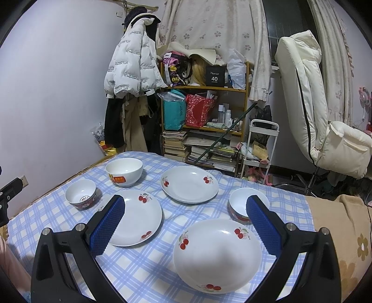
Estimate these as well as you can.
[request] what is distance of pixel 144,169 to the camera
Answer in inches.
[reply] The camera is 22.0in from pixel 144,169.
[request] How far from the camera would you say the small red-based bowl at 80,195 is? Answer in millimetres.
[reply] 370mm from the camera.
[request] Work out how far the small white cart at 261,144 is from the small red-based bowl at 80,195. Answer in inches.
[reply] Best guess: 42.4in.
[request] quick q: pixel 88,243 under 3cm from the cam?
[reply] no
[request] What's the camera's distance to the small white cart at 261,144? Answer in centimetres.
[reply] 93.9cm.
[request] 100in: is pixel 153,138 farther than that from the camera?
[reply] no
